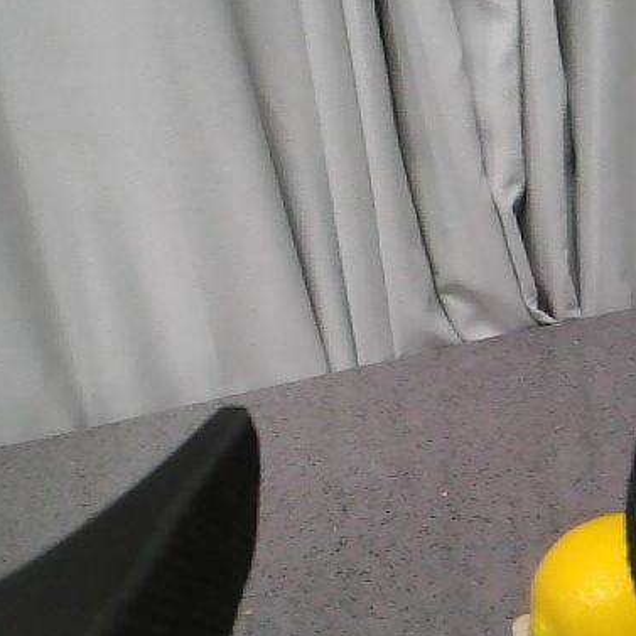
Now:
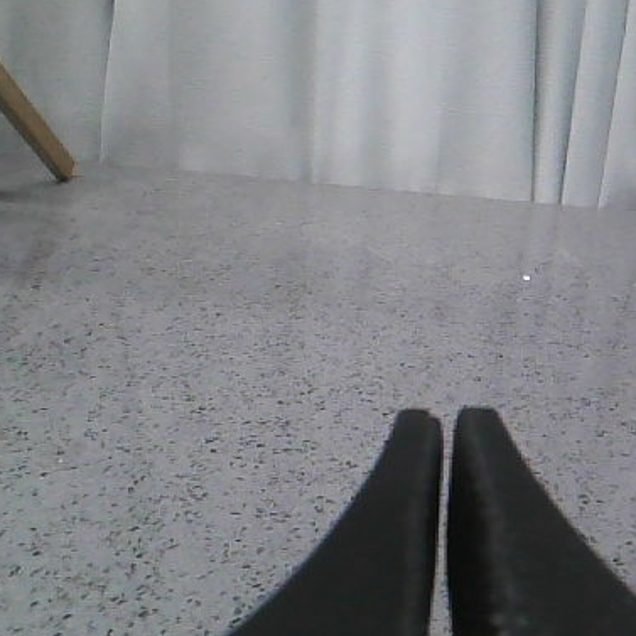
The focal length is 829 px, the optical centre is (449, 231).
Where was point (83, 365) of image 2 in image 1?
out of view
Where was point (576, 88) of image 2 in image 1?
[341, 256]
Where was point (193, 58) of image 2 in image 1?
out of view
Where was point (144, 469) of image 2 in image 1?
out of view
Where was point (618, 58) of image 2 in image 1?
[374, 221]
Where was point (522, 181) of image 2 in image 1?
[312, 354]
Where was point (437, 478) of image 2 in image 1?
on the gripper
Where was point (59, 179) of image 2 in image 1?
out of view
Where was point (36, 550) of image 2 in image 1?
out of view
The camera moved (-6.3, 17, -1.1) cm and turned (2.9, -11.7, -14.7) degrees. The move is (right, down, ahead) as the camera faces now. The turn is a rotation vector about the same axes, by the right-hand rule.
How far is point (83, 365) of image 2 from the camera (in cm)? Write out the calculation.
Same point in image 1: out of view, so can't triangulate
Estimated depth: about 37.3 cm
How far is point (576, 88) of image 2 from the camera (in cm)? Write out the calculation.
Same point in image 1: (341, 256)
Lens distortion: small
With the camera's turn undone = (341, 256) rotated by (-2.9, 11.7, 14.7) degrees = (501, 291)
Disparity in y = 291 - 88 = 203 px
Pixels from centre = 291 - 231 = 60 px
Depth = (focal length * move down - pixels from centre * move ahead) / disparity = (829 * 17 - 60 * (-1.1)) / 203 = (14093 - (-66)) / 203 = 14159 / 203 = 69.7 cm
